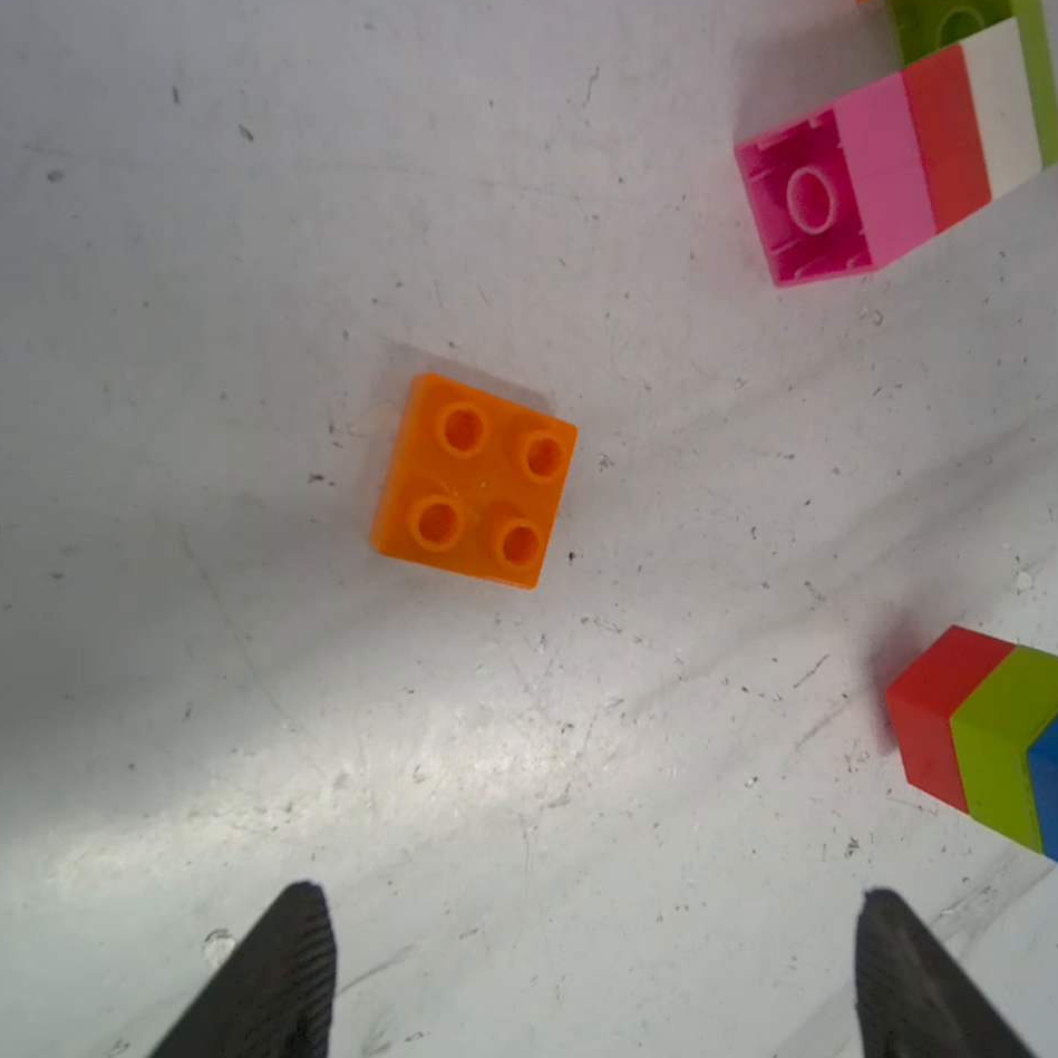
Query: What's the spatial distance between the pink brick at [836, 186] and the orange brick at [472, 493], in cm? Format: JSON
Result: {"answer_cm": 9.4}
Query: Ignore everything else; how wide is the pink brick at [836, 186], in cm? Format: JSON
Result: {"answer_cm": 3.6}
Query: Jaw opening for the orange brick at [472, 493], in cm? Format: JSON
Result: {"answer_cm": 3.2}
